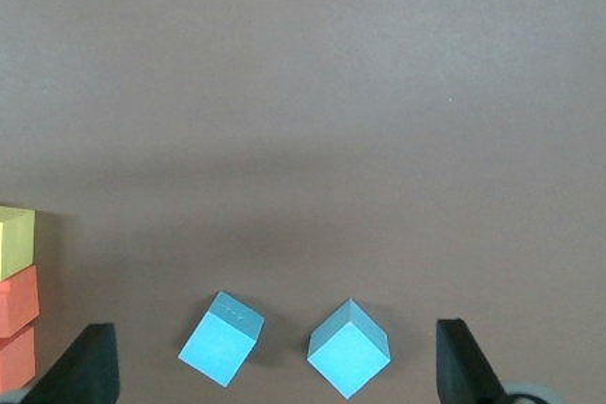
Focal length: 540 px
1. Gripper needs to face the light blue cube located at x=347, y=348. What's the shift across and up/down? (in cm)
4.7cm to the right, 20.3cm down
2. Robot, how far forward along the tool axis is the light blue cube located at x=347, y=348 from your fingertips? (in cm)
35.9cm
